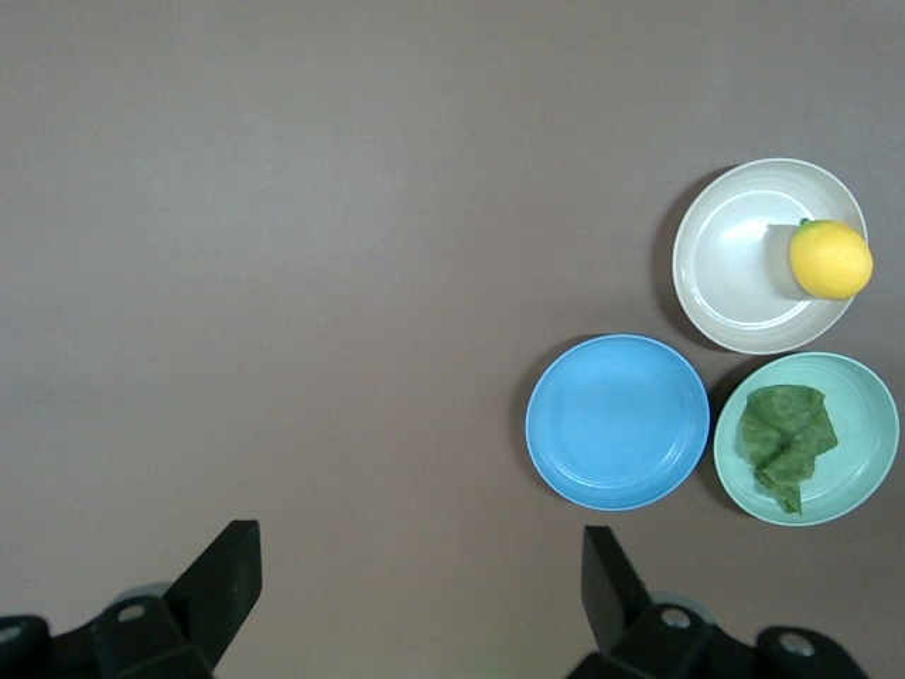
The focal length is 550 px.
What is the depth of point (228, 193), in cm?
57.3
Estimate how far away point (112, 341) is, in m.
0.60
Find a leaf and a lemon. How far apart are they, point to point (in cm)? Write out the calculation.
Leaf: pixel (786, 427), depth ≈ 58.7 cm
Lemon: pixel (830, 258), depth ≈ 50.9 cm
Offset in the image plane ≈ 17.1 cm
Depth offset = 58.7 - 50.9 = 7.8 cm
Total distance = √(offset in the image plane² + depth offset²) = √(17.1² + 7.8²) = 18.8 cm
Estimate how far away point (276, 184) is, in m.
0.57
